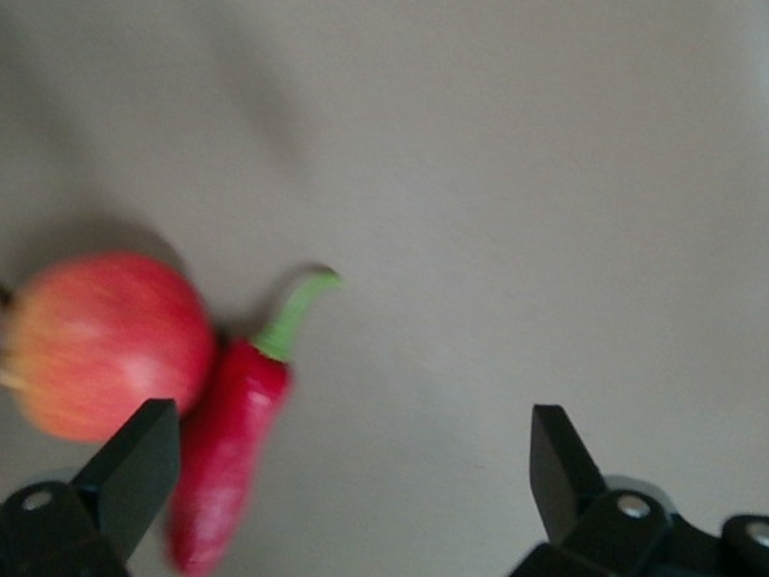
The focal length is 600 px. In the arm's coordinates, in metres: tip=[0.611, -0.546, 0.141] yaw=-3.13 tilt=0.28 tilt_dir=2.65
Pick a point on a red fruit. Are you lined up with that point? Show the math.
Red fruit: at (107, 330)
Going straight down, the gripper lands at: (301, 274)
Offset right in the image ≈ -0.078 m
Offset up in the image ≈ 0.007 m, after correcting for the viewing angle (in raw pixels, the point is below the landing spot)
Image right, in the arm's axes = (cos(yaw), sin(yaw)) = (cos(-3.13), sin(-3.13)) = (-1.000, -0.012)
Image up, in the arm's axes = (-sin(yaw), cos(yaw)) = (0.012, -1.000)
Move = offset right × image right + offset up × image up = -0.078 × (-1.000, -0.012) + 0.007 × (0.012, -1.000) = (0.078, -0.006) m
Target = tip + move = (0.611, -0.546) + (0.078, -0.006) = (0.689, -0.552) m
Distance to move = √(0.078² + (-0.006)²) = 0.078 m
Lined up (within 0.02 m)? 0.078 ≥ 0.02, so no
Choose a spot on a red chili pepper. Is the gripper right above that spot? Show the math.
Red chili pepper: at (225, 430)
Going straight down, the gripper lands at: (301, 274)
Offset right in the image ≈ -0.042 m
Offset up in the image ≈ -0.059 m
Image right, in the arm's axes = (cos(yaw), sin(yaw)) = (cos(-3.13), sin(-3.13)) = (-1.000, -0.012)
Image up, in the arm's axes = (-sin(yaw), cos(yaw)) = (0.012, -1.000)
Move = offset right × image right + offset up × image up = -0.042 × (-1.000, -0.012) + (-0.059) × (0.012, -1.000) = (0.041, 0.060) m
Target = tip + move = (0.611, -0.546) + (0.041, 0.060) = (0.652, -0.486) m
Distance to move = √(0.041² + 0.060²) = 0.073 m
Lined up (within 0.02 m)? 0.073 ≥ 0.02, so no
